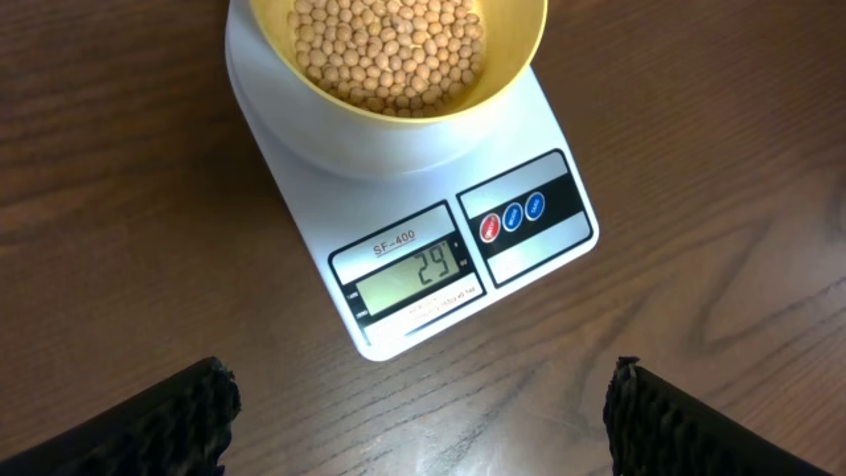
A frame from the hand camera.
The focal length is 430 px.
- Determine the physical width of the display. Use centimetres.
= 1.8
- How long is the display in actual size, in centimetres?
= 5.2
- The white scale at 432,238 from the pale yellow-green bowl at 504,28, distance, in centimetres?
= 10.7
- From the camera, how far is the display, in centimetres?
= 22.5
